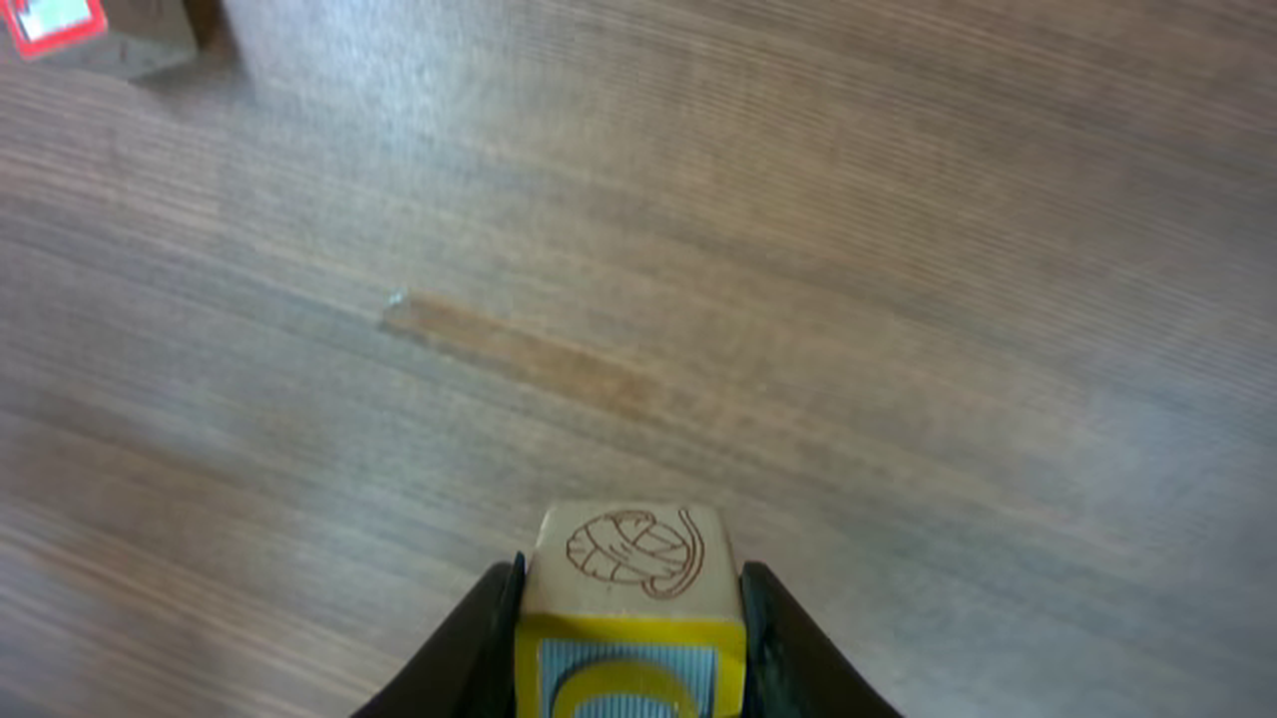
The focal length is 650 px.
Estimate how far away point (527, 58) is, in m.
0.18
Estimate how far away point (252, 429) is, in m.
0.23
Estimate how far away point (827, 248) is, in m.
0.18
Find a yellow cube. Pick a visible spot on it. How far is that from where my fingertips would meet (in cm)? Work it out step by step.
Where the fingertips would meet: pixel (631, 594), depth ~ 9.5 cm
Yellow cube: pixel (631, 617), depth ~ 7.8 cm
Forward = object depth - fingertip depth = 7.8 - 9.5 = -1.7 cm
Right of the fingertips ~ 0.0 cm
Down from the fingertips ~ -0.3 cm
Distance = sqrt(forward**2 + right**2 + down**2) = sqrt((-1.7)**2 + 0.0**2 + (-0.3)**2) = 1.7 cm
